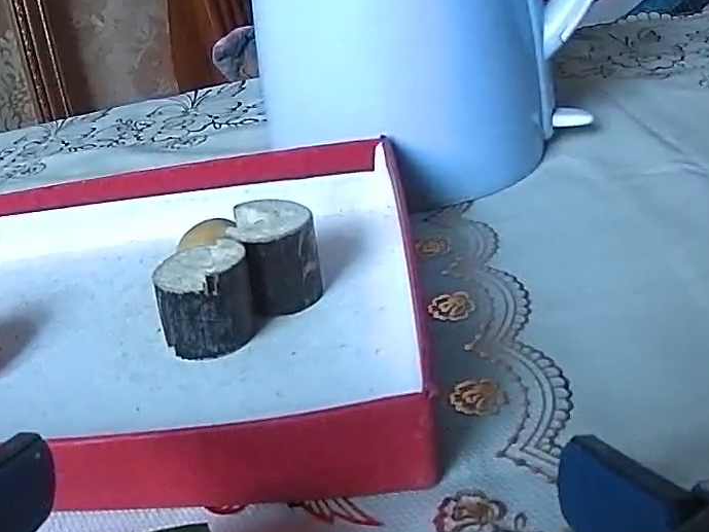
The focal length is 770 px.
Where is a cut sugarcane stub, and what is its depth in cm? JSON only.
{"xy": [274, 227], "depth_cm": 28.7}
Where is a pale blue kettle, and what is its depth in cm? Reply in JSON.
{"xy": [405, 23], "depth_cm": 34.8}
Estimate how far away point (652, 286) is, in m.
0.271
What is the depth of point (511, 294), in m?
0.285
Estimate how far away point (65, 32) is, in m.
1.184
